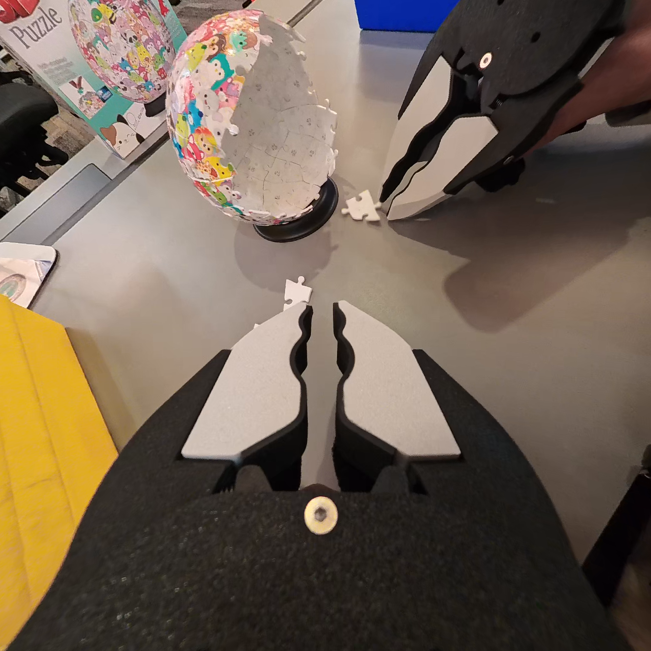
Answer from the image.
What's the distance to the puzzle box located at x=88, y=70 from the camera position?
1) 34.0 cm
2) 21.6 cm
1
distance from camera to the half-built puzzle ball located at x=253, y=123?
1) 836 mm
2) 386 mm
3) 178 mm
3
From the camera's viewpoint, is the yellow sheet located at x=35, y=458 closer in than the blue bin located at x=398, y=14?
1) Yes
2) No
1
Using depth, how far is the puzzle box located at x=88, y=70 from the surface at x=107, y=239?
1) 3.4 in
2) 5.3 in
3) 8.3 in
3
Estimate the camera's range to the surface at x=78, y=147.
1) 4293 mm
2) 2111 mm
2
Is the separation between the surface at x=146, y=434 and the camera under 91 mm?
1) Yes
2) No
1
